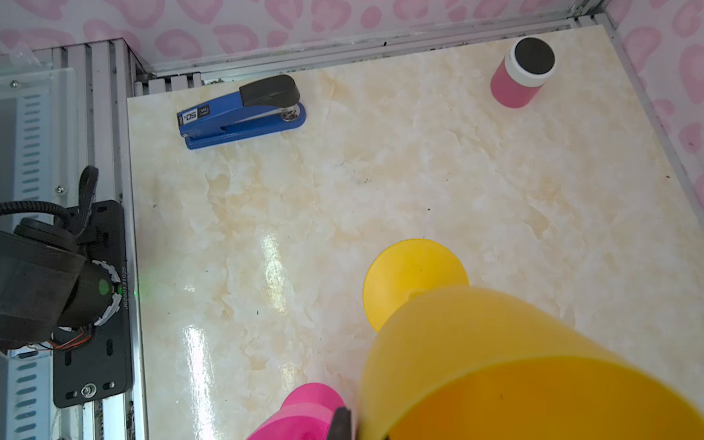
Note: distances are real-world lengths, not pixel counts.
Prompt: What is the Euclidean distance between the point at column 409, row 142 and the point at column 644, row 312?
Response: 34.7 cm or so.

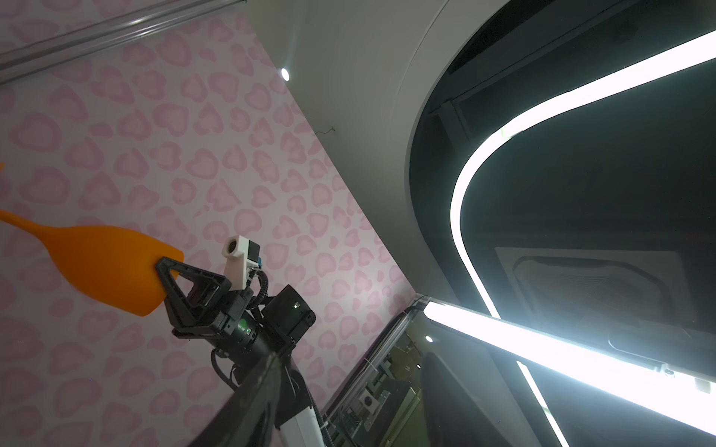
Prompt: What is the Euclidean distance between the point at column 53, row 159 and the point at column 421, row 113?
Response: 183.0 cm or so.

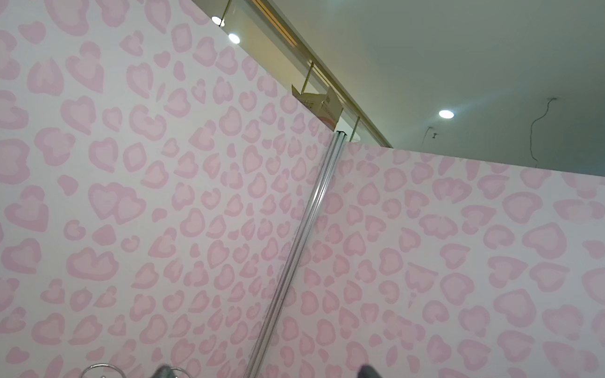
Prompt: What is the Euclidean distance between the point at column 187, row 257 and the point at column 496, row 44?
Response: 215.2 cm or so.

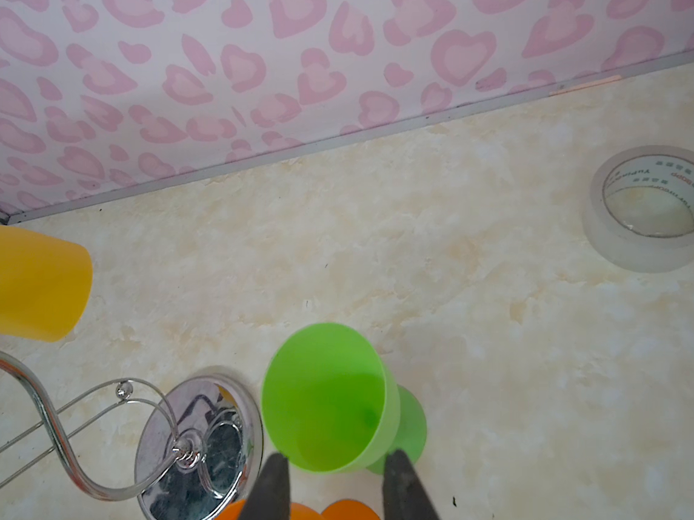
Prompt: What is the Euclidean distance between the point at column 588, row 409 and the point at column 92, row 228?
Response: 72.0 cm or so.

